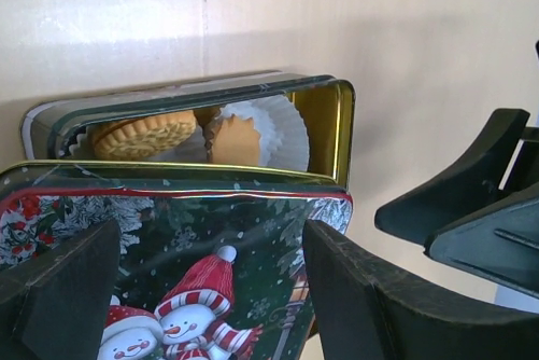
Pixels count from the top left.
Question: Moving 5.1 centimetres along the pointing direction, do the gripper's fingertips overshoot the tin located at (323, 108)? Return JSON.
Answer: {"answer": false}

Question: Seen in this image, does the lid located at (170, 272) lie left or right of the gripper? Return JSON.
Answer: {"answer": "left"}

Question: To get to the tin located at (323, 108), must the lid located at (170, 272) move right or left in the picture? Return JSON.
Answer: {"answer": "right"}

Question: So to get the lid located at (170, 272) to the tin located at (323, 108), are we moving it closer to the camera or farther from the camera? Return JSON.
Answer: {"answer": "farther"}

